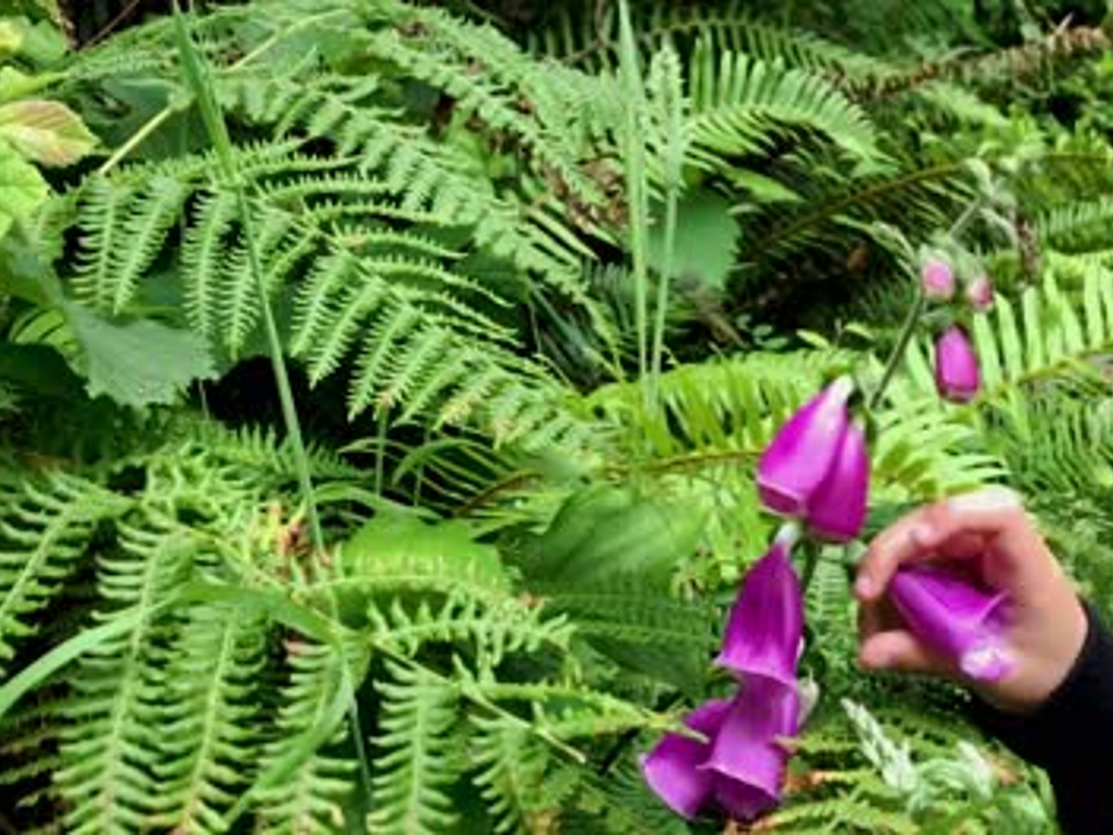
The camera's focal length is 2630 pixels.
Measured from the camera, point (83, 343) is 1.21 m away.
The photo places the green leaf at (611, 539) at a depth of 1.23 m.
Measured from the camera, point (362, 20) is 1.56 m away.
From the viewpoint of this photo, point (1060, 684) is 1.18 m away.
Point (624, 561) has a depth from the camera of 1.22 m.
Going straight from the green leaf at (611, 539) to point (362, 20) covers 0.47 m.
